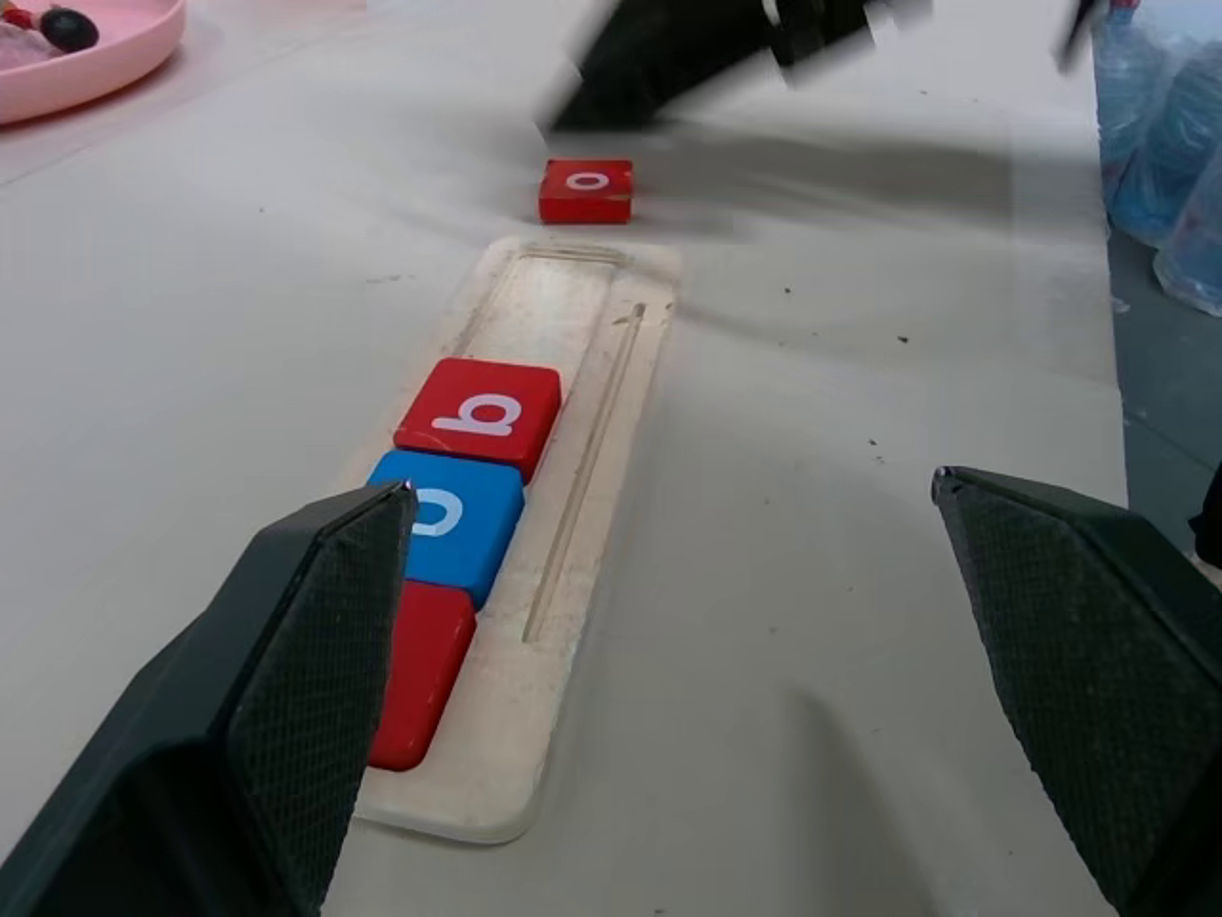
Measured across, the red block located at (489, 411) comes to 3.2 centimeters.
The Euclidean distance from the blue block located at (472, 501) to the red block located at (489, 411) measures 2.7 centimeters.
